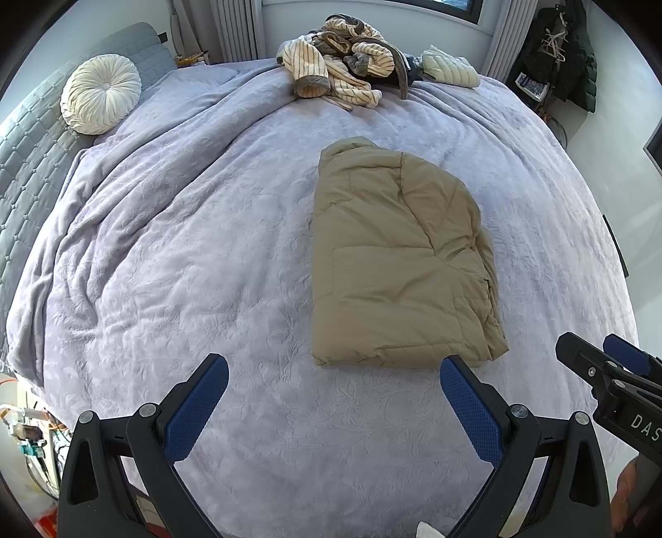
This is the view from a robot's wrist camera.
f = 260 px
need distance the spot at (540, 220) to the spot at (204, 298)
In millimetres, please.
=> 772 mm
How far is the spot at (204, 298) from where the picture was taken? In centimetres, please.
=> 42 cm
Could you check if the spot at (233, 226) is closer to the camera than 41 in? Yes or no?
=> yes
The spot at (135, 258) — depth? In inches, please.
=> 18 in
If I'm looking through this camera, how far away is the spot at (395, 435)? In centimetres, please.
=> 32 cm
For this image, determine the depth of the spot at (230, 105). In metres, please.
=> 0.60 m
